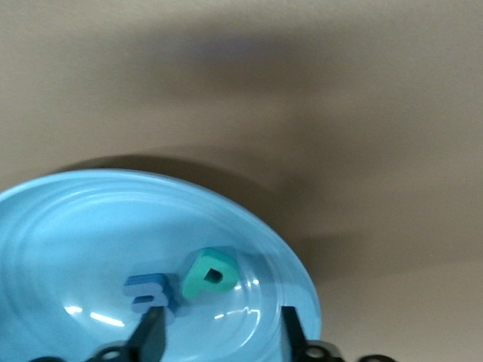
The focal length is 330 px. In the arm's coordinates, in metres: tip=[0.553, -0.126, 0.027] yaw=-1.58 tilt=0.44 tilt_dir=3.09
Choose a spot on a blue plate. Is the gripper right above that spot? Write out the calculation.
Blue plate: pixel (59, 242)
Going straight down, the gripper lands at: (224, 291)
Offset right in the picture ≈ -0.088 m
Offset up in the picture ≈ 0.029 m
Picture right, in the arm's axes = (cos(yaw), sin(yaw)) = (cos(-1.58), sin(-1.58)) = (-0.009, -1.000)
Picture up, in the arm's axes = (-sin(yaw), cos(yaw)) = (1.000, -0.009)
Move = offset right · picture right + offset up · picture up = -0.088 · (-0.009, -1.000) + 0.029 · (1.000, -0.009) = (0.030, 0.088) m
Goal = tip + move = (0.553, -0.126) + (0.030, 0.088) = (0.583, -0.038) m
Length of the move = √(0.030² + 0.088²) = 0.093 m
Lined up (within 0.02 m)? 0.093 ≥ 0.02, so no
